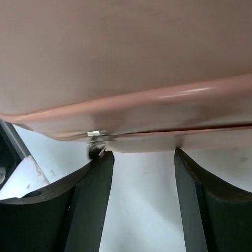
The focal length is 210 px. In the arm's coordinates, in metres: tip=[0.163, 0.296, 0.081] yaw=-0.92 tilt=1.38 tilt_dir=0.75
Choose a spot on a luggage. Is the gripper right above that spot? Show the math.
Luggage: at (140, 52)
Spot straight below the gripper: (144, 154)
Offset right in the image ≈ 0.044 m
Offset up in the image ≈ -0.001 m
Image right, in the arm's axes = (cos(yaw), sin(yaw)) = (cos(-0.92), sin(-0.92)) = (0.606, -0.796)
Image up, in the arm's axes = (-sin(yaw), cos(yaw)) = (0.796, 0.606)
Move = offset right · image right + offset up · image up = 0.044 · (0.606, -0.796) + (-0.001) · (0.796, 0.606) = (0.026, -0.036) m
Target = tip + move = (0.163, 0.296) + (0.026, -0.036) = (0.189, 0.260) m
Length of the move = √(0.026² + (-0.036)²) = 0.044 m
Lined up (within 0.02 m)? 0.044 ≥ 0.02, so no
